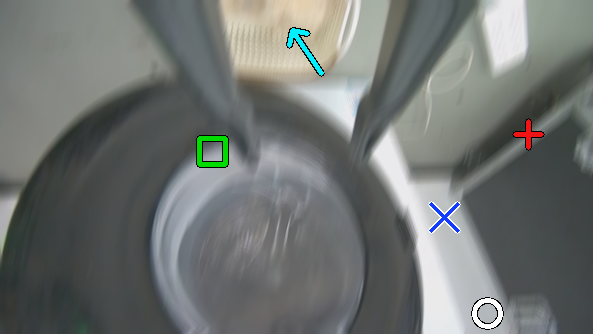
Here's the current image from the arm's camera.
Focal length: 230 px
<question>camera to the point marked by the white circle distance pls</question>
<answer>0.863 m</answer>
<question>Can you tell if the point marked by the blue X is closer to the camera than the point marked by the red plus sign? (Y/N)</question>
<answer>N</answer>
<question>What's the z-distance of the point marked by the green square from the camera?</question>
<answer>0.455 m</answer>
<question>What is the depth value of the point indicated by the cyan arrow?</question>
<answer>0.468 m</answer>
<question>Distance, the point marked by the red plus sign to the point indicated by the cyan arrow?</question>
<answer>0.890 m</answer>
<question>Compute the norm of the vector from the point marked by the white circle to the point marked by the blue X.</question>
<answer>0.409 m</answer>
